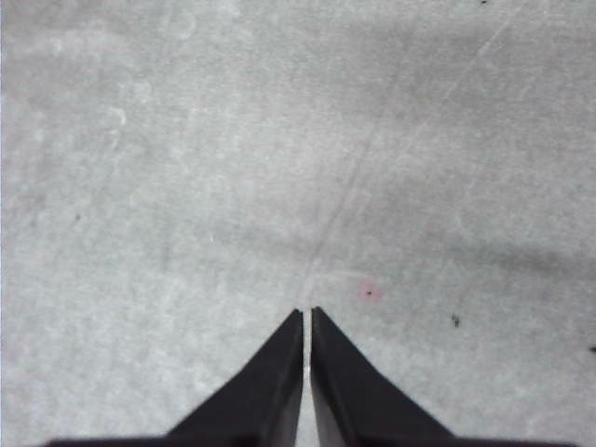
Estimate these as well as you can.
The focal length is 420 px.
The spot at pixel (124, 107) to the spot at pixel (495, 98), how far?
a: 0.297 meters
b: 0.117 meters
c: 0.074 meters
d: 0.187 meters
d: 0.187 meters

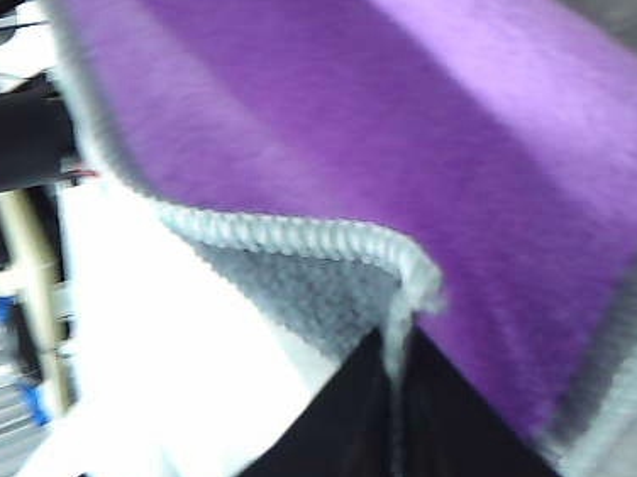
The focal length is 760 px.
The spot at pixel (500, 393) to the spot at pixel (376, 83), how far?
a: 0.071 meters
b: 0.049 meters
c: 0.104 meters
a: 0.071 meters

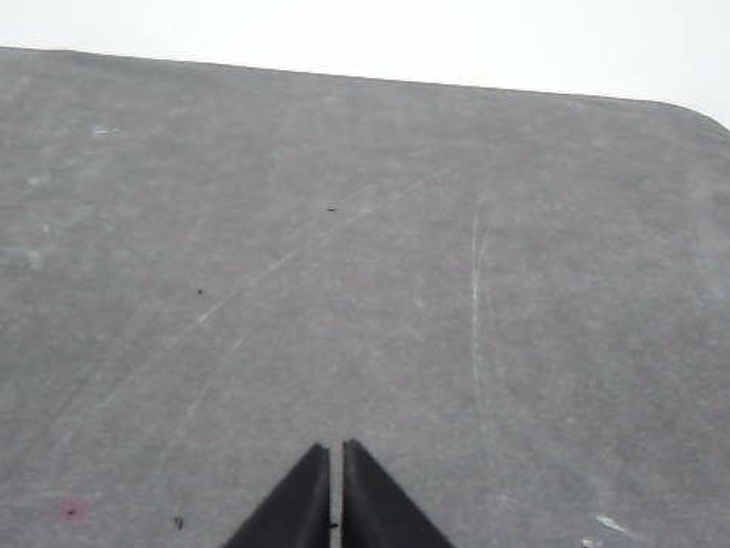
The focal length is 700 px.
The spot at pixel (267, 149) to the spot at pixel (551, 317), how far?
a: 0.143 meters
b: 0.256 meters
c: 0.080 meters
b: 0.256 meters

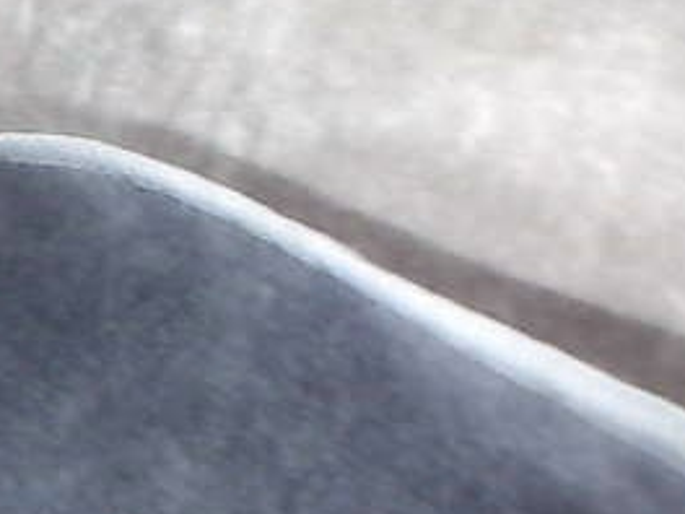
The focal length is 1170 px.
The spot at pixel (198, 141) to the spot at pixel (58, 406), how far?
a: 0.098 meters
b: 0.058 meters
b: 0.058 meters

